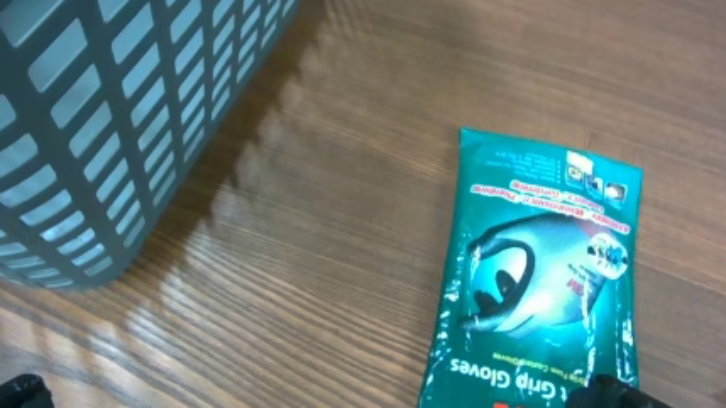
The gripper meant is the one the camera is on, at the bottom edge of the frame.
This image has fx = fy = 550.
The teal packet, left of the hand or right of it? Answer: Right.
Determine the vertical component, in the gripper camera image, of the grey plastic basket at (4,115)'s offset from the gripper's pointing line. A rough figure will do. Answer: Up 2 cm.
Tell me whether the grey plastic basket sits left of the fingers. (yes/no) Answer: Yes.
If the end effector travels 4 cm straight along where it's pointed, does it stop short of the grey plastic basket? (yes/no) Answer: Yes.
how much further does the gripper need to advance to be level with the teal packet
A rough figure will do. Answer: 22 cm.
